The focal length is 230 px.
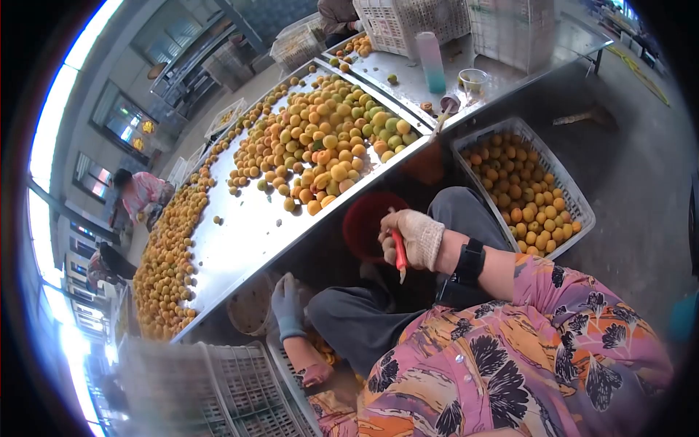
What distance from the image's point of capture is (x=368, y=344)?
42.2cm

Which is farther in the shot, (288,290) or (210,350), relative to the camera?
(210,350)

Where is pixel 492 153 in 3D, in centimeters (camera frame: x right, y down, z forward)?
(46.2, -26.4, 69.3)

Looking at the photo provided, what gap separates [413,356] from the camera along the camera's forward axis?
25.8cm

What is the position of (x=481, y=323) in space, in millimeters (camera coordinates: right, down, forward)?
(139, 117, 225)

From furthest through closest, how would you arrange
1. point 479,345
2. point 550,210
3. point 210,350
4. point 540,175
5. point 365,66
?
point 365,66 → point 540,175 → point 550,210 → point 210,350 → point 479,345

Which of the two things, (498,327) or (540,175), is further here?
(540,175)

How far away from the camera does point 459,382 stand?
7.37 inches

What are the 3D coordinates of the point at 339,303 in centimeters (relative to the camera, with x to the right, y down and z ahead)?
(-5.6, 17.0, 46.8)

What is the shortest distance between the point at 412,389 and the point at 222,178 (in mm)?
1170

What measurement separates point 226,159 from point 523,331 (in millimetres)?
1390

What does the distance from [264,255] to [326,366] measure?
44.3cm

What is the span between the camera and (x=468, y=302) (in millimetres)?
277

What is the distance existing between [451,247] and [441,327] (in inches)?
4.39

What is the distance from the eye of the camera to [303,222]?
65.5 centimetres

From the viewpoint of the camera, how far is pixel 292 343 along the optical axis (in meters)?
0.345

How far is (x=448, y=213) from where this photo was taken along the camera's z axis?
0.441 m

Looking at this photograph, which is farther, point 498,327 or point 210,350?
point 210,350

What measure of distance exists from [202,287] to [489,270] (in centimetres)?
104.1

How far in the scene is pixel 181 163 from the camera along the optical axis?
1.890 m

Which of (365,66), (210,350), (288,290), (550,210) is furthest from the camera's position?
(365,66)

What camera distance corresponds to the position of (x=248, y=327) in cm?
76.4

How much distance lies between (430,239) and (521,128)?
71.7 centimetres
